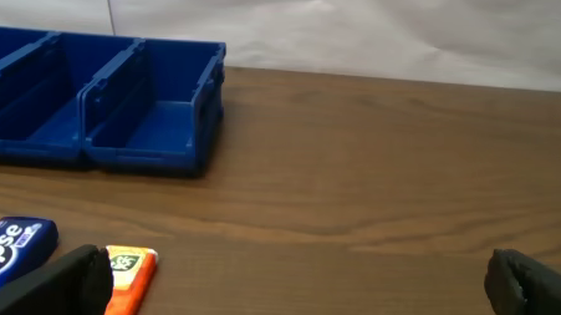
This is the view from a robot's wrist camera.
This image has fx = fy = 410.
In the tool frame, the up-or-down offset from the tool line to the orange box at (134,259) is 13.8cm down.
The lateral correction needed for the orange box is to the left.
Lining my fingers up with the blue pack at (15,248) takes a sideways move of 19.3cm left.
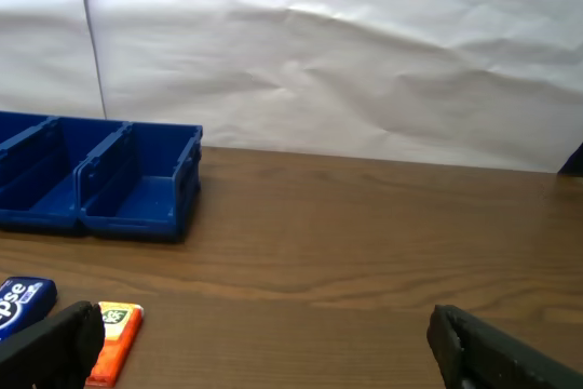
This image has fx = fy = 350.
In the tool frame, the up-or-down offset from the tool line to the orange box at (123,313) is 13.8cm down.
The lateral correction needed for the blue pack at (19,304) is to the left.
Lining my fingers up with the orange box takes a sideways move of 11.7cm left.
